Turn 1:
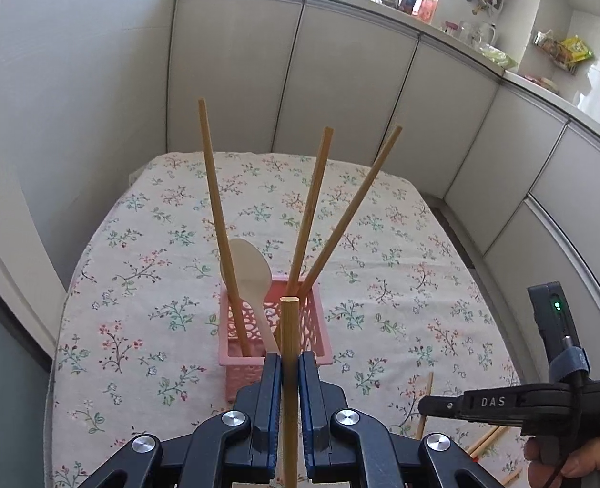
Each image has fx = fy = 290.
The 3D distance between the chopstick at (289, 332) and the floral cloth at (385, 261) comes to 35.6 cm.
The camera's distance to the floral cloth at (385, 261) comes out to 45.1 cm.
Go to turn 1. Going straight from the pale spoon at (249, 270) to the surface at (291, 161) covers 43.7 cm.
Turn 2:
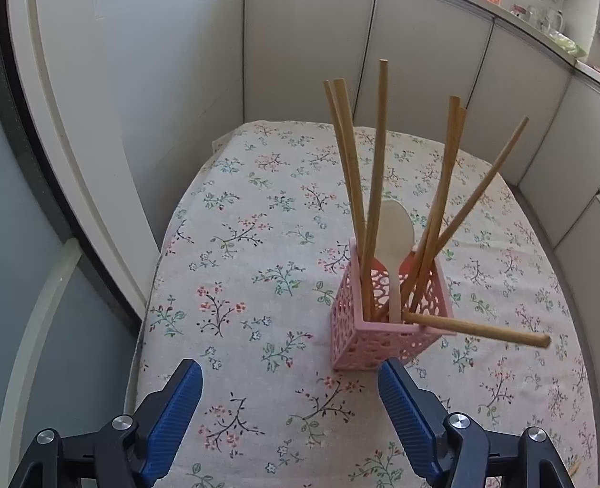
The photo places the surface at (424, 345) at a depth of 20.2 cm.
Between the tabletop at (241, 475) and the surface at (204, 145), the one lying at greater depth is the surface at (204, 145).
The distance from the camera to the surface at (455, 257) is 37.8 cm.
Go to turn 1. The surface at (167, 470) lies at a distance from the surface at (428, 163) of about 130.6 cm.
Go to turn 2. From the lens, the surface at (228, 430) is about 20.7 cm away.
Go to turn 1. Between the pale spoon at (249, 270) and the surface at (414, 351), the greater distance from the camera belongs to the surface at (414, 351).
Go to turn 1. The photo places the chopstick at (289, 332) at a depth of 12.4 cm.
